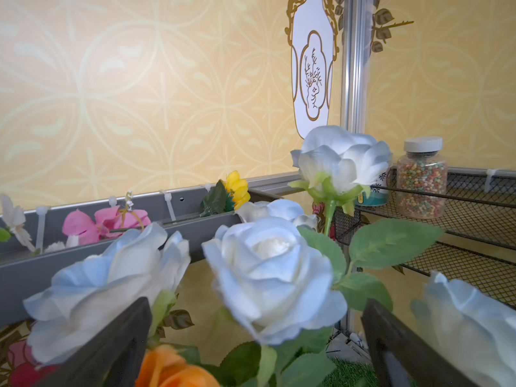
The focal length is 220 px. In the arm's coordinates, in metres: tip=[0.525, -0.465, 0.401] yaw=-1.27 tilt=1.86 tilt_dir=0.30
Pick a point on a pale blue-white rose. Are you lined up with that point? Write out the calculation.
Pale blue-white rose: at (484, 337)
Where the gripper would land if lowered straight down: (254, 325)
Gap right in the image ≈ 0.105 m
Gap up in the image ≈ 0.001 m
Image right, in the arm's axes = (cos(yaw), sin(yaw)) = (cos(-1.27), sin(-1.27)) = (0.296, -0.955)
Image up, in the arm's axes = (-sin(yaw), cos(yaw)) = (0.955, 0.296)
Move = gap right × image right + gap up × image up = 0.105 × (0.296, -0.955) + 0.001 × (0.955, 0.296) = (0.032, -0.100) m
New position = tip + move = (0.525, -0.465) + (0.032, -0.100) = (0.557, -0.565) m
Length of the move = √(0.032² + (-0.100)²) = 0.105 m
Lined up (within 0.02 m)? 0.105 ≥ 0.02, so no
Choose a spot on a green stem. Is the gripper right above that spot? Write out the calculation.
Green stem: at (330, 206)
Where the gripper would land if lowered straight down: (254, 325)
Gap right in the image ≈ 0.066 m
Gap up in the image ≈ 0.095 m
Image right, in the arm's axes = (cos(yaw), sin(yaw)) = (cos(-1.27), sin(-1.27)) = (0.296, -0.955)
Image up, in the arm's axes = (-sin(yaw), cos(yaw)) = (0.955, 0.296)
Move = gap right × image right + gap up × image up = 0.066 × (0.296, -0.955) + 0.095 × (0.955, 0.296) = (0.110, -0.035) m
New position = tip + move = (0.525, -0.465) + (0.110, -0.035) = (0.635, -0.500) m
Length of the move = √(0.110² + (-0.035)²) = 0.115 m
Lined up (within 0.02 m)? 0.115 ≥ 0.02, so no
